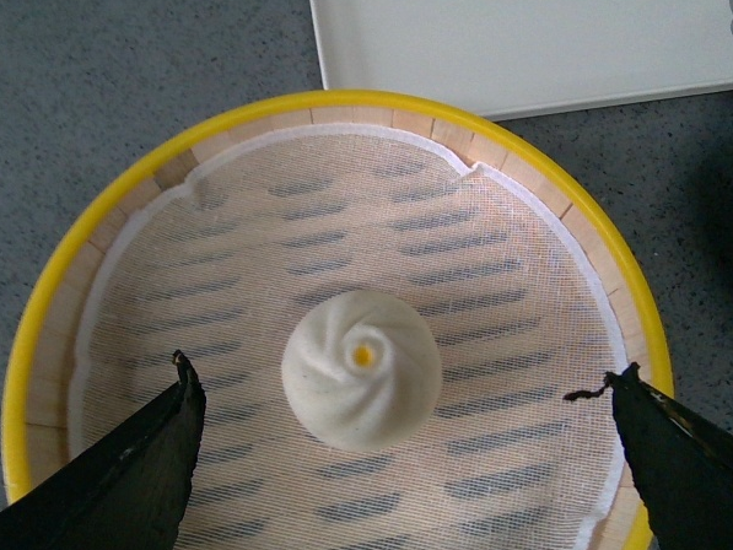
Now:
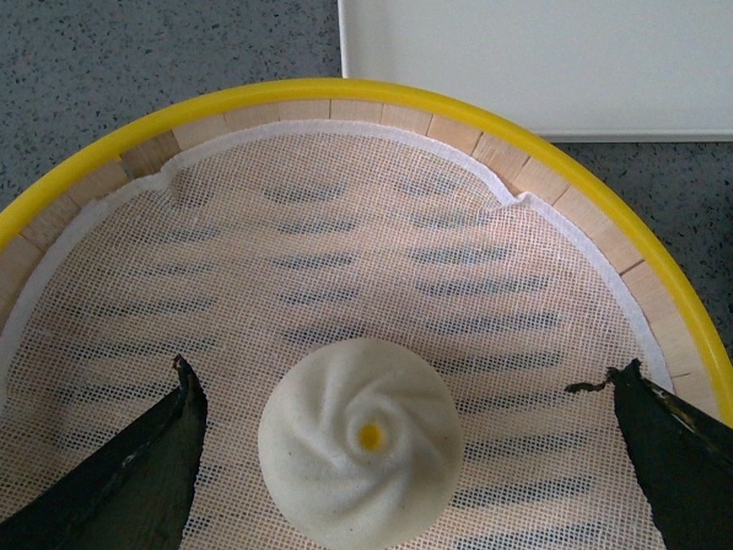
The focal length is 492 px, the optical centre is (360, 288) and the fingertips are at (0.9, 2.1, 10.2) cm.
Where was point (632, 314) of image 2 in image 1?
[574, 250]
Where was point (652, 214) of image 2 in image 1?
[604, 169]
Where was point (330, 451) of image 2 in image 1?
[334, 369]
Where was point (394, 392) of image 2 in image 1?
[378, 324]
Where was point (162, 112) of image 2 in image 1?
[179, 136]
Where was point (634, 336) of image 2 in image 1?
[577, 267]
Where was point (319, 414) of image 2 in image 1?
[323, 345]
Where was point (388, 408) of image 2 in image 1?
[374, 334]
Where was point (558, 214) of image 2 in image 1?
[505, 176]
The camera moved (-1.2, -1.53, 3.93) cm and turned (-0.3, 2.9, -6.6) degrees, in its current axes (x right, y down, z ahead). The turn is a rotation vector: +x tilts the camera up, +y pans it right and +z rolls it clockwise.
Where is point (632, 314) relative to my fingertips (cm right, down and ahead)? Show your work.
In image 1: (574, 250)
Lens distortion: small
Corrected for the turn = (574, 250) rotated by (0.3, -2.9, 6.6) degrees = (548, 271)
Shift in x = 548 - 632 = -84 px
Pixels from centre = 548 - 360 = 188 px
Depth = (focal length * move right - pixels from centre * move ahead) / shift = (492 * (-1.2) - 188 * 3.93) / (-84) = (-590.4 - 738.84) / (-84) = -1329.24 / (-84) = 15.8 cm
Right of the camera ~ 8.9 cm
Down from the camera ~ 0.9 cm
Offset = (right, down, depth) - fingertips = (8.9, 0.9, 15.8) - (0.9, 2.1, 10.2) = (8.0, -1.2, 5.6) cm
Would closing now pinch that exact spot? no
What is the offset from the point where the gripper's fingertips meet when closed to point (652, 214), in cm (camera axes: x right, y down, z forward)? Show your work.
In image 1: (604, 169)
Lens distortion: small
Corrected for the turn = (604, 169) rotated by (0.3, -2.9, 6.6) degrees = (586, 196)
Shift in x = 586 - 652 = -66 px
Pixels from centre = 586 - 360 = 226 px
Depth = (focal length * move right - pixels from centre * move ahead) / shift = (492 * (-1.2) - 226 * 3.93) / (-66) = (-590.4 - 888.18) / (-66) = -1478.58 / (-66) = 22.4 cm
Right of the camera ~ 13.5 cm
Down from the camera ~ -3.4 cm
Offset = (right, down, depth) - fingertips = (13.5, -3.4, 22.4) - (0.9, 2.1, 10.2) = (12.6, -5.5, 12.2) cm
Would closing now pinch that exact spot? no
